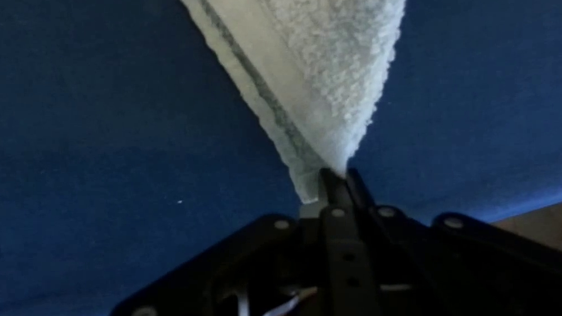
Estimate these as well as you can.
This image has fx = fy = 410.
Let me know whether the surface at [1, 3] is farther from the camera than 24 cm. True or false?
false

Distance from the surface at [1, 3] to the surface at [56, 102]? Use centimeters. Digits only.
4.1

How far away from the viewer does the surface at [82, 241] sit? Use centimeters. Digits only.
19.7

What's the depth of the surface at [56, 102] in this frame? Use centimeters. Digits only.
16.6

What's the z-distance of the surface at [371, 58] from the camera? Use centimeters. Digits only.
14.9

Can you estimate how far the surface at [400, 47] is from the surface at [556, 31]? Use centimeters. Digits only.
5.6

